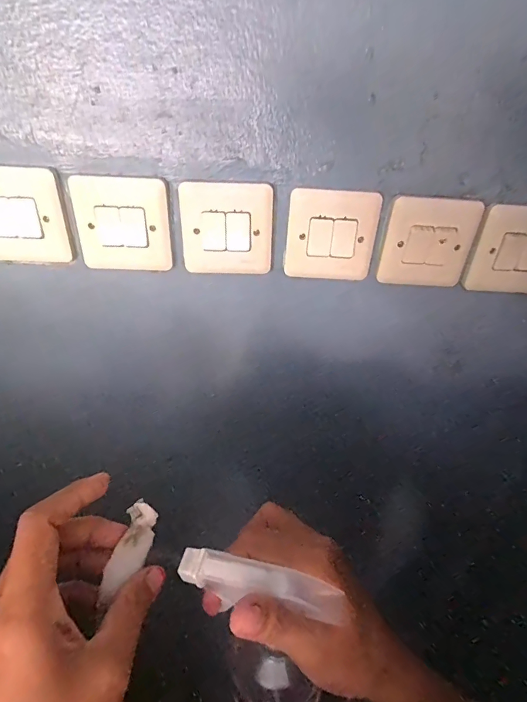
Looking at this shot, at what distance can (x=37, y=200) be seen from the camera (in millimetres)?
339

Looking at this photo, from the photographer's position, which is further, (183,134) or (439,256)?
(439,256)

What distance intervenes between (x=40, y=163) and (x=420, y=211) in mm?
317

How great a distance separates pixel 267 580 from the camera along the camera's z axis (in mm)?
215

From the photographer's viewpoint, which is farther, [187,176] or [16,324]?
[16,324]

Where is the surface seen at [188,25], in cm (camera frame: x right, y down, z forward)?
(-5.4, -23.4, 28.9)

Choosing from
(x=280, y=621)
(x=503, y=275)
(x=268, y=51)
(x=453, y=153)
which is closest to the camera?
(x=280, y=621)

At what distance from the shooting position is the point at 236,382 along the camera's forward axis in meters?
0.454

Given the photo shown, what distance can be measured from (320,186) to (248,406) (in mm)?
249

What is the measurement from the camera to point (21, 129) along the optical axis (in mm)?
320

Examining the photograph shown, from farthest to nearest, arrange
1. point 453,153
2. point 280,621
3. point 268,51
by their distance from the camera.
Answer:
point 453,153
point 268,51
point 280,621

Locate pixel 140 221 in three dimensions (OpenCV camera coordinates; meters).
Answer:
(-0.105, -0.112, 0.346)

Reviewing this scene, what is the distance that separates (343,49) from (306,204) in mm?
110

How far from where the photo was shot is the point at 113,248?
1.178ft

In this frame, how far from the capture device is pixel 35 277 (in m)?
0.383

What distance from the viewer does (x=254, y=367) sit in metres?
0.448

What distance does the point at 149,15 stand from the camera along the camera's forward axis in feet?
0.938

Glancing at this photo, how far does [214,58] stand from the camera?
0.299 metres

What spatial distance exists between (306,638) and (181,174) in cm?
33.6

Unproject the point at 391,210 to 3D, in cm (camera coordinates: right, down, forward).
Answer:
(11.0, -12.1, 34.3)

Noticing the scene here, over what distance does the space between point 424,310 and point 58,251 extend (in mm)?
354

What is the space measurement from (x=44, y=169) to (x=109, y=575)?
0.306 meters

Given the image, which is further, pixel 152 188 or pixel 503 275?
pixel 503 275
